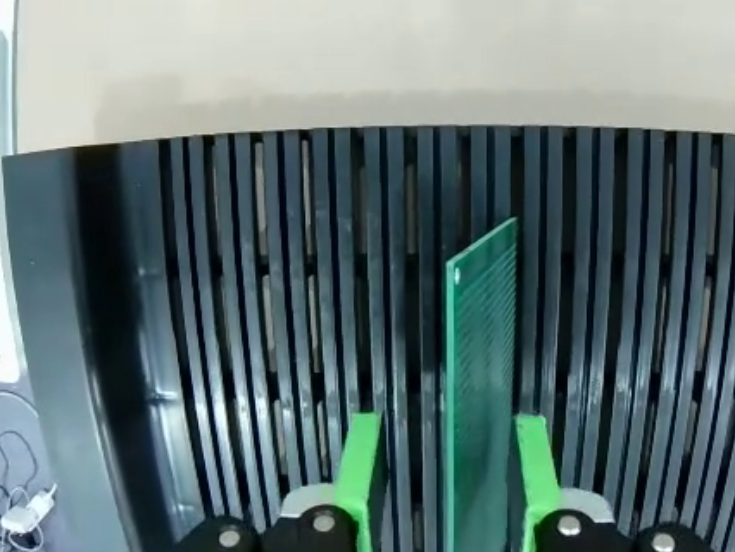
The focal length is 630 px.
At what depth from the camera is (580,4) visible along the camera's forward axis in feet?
0.596

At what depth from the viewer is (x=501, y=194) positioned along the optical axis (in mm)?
179

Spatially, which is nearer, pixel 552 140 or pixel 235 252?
pixel 552 140

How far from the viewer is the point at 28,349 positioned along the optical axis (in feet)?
0.614

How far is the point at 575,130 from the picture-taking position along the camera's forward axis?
17.5cm

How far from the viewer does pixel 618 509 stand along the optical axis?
0.197 m

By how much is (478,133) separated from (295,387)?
10.1 cm

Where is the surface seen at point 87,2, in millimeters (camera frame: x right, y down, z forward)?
(-110, -104, 205)

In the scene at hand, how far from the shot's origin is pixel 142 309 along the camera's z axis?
0.201 m

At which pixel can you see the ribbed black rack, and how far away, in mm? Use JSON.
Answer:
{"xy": [715, 301], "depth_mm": 176}

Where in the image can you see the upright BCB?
(483, 354)

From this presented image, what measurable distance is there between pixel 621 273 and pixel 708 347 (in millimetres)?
41

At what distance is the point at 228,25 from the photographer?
20.0 cm

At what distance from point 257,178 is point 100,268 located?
0.059 m

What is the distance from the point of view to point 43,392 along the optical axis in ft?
0.623

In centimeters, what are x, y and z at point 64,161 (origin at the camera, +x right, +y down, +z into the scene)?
(-9.3, -3.5, 17.1)

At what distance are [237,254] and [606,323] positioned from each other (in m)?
0.119
